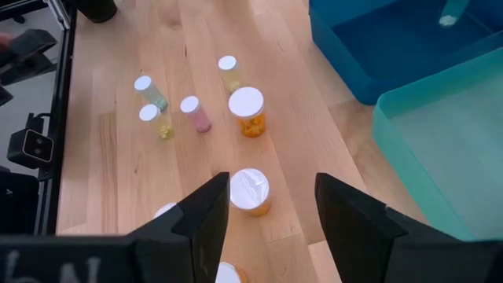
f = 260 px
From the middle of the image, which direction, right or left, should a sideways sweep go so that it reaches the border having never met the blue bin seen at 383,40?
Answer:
Left.
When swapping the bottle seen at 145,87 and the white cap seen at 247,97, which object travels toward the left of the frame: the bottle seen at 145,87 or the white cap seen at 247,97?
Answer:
The white cap.
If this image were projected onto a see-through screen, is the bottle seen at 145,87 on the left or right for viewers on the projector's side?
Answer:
Left.
